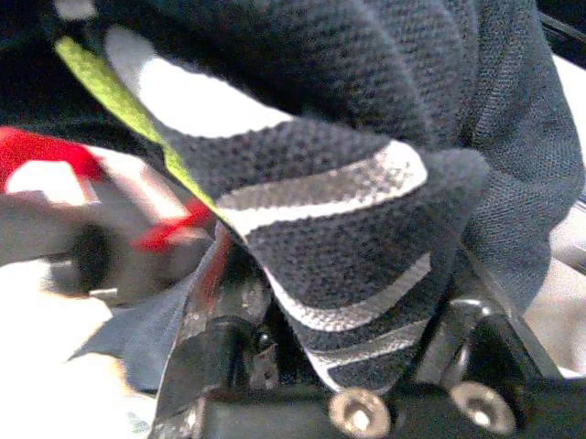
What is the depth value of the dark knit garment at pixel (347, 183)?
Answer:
51 mm
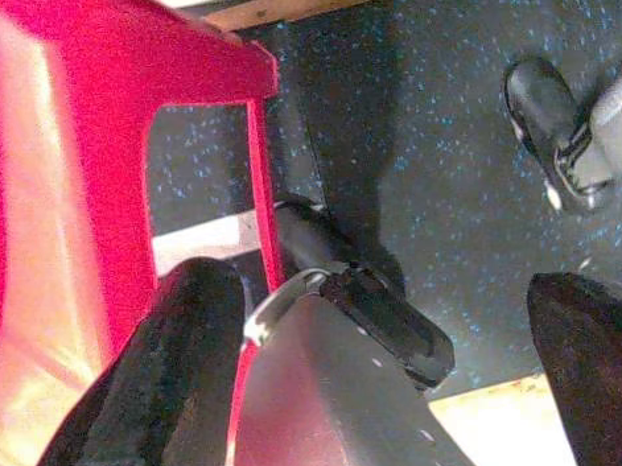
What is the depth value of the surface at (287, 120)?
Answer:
624 mm
